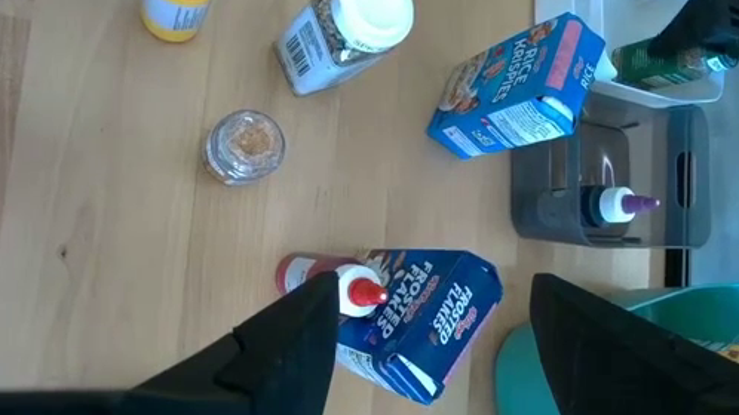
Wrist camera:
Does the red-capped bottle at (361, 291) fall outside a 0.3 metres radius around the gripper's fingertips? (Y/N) N.
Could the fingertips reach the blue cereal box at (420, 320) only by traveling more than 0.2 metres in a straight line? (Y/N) N.
